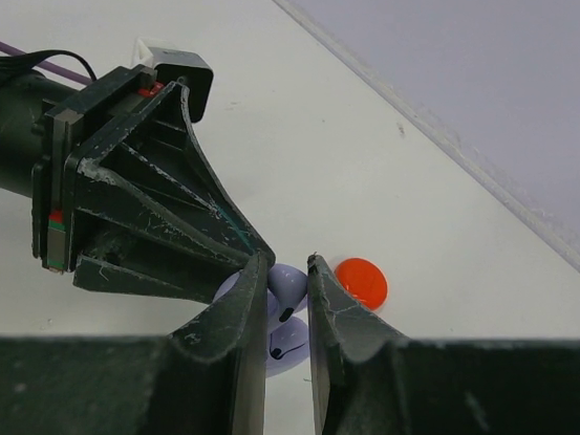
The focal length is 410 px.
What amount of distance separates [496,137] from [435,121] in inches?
3.30

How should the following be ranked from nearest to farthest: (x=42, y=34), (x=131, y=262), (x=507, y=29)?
(x=131, y=262) → (x=42, y=34) → (x=507, y=29)

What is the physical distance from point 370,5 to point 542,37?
0.739 ft

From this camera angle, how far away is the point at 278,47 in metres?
0.574

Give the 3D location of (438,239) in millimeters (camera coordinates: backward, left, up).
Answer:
(-443, -162, -24)

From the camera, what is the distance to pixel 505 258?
1.526 feet

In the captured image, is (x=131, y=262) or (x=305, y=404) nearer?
(x=131, y=262)

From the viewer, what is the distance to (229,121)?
43.7 centimetres

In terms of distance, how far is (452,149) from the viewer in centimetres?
55.8

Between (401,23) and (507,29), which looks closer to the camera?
(507,29)

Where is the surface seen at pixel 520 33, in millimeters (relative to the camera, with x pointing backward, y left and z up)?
(-453, -260, 208)

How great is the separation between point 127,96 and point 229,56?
351mm

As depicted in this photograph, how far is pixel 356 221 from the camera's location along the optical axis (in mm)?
413

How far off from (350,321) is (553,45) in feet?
1.612

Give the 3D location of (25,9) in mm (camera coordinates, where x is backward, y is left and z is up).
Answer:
(-429, 278, 218)

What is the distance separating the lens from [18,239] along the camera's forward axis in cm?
27.9

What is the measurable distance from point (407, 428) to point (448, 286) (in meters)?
0.402

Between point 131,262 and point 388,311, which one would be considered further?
point 388,311

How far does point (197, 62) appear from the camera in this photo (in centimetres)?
25.8

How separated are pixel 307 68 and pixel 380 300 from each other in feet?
1.186

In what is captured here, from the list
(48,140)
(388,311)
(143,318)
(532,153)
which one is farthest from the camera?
(532,153)

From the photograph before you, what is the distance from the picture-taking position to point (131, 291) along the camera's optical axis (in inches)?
6.98

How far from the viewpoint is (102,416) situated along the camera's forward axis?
0.101ft
